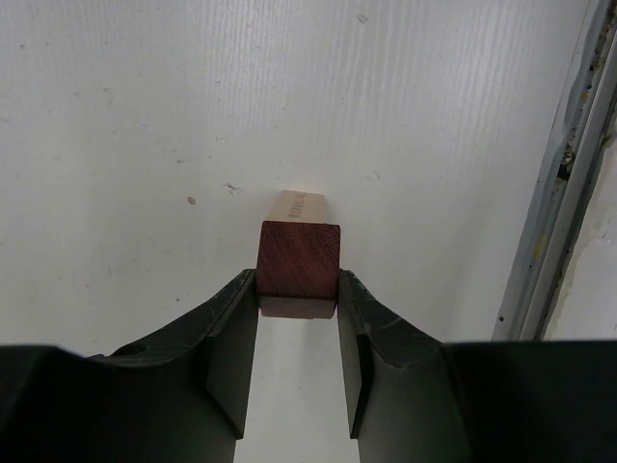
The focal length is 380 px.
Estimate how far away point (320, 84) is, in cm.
21.1
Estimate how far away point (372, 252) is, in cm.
23.9
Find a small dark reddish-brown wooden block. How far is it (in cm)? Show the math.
Position in the image: (299, 256)
Opposite edges: (258, 252), (338, 258)
Span in pixels = √((338 − 258)² + (258 − 252)²) = 80 px
True span ≈ 2.9 cm
Distance from the camera = focal length × true span ÷ span in pixels = 380 × 2.9 ÷ 80 = 13.8 cm
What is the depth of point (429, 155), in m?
0.220
